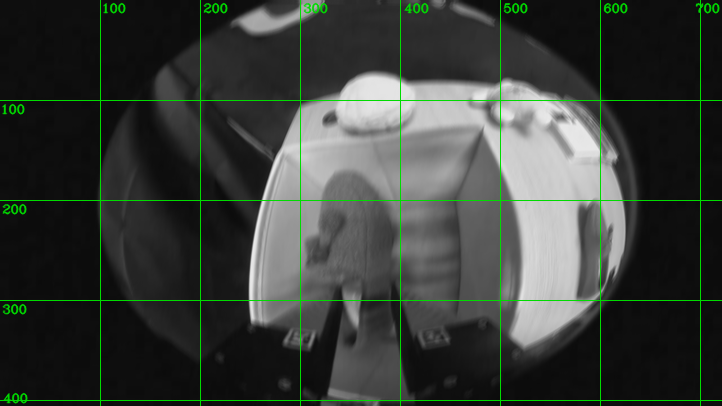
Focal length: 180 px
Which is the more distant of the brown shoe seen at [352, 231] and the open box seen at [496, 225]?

The brown shoe.

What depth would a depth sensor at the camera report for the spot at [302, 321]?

83 mm.

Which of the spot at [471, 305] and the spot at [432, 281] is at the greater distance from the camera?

The spot at [432, 281].

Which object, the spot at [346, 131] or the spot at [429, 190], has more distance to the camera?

The spot at [346, 131].

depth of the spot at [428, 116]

338 mm.

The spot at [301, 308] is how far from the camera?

99 mm.

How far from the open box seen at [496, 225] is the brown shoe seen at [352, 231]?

117 mm.

